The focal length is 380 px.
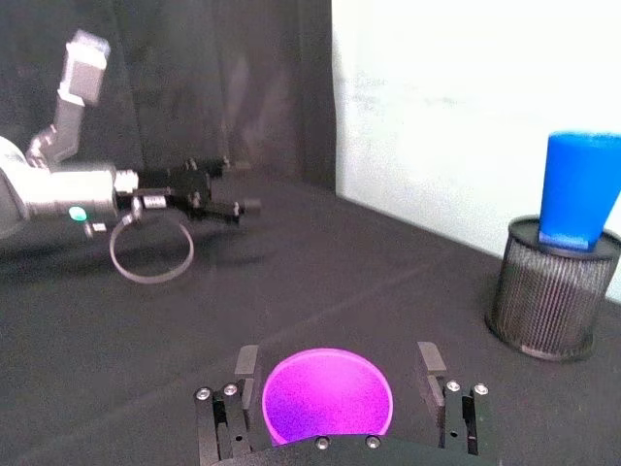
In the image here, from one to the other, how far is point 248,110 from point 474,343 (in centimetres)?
71.7

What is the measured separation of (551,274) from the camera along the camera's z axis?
0.294 metres

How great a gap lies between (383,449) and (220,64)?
0.849 meters

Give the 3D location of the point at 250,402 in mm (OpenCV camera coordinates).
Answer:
(-21, 61, 138)

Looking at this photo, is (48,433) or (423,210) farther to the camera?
(423,210)

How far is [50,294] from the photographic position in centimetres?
42.1

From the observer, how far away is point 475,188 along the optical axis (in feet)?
2.597

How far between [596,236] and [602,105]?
39.6cm

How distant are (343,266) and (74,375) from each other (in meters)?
0.296

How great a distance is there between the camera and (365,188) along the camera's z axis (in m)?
1.088

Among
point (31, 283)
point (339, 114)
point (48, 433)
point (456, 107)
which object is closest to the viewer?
point (48, 433)

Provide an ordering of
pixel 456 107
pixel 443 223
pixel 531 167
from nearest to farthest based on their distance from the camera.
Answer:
pixel 531 167, pixel 456 107, pixel 443 223

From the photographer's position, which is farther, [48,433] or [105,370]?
[105,370]

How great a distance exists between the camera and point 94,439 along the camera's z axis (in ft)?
0.839

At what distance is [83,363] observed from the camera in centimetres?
32.2

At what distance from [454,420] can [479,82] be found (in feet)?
2.471

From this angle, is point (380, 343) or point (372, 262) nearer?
point (380, 343)

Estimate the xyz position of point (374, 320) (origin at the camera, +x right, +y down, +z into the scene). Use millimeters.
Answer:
(63, 85, 373)

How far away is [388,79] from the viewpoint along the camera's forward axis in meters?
0.919

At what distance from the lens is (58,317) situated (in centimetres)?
38.2

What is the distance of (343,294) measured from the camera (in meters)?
0.416

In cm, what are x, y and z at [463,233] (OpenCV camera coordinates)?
(34.0, 0.0, 84.5)

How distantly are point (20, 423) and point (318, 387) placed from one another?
222 mm
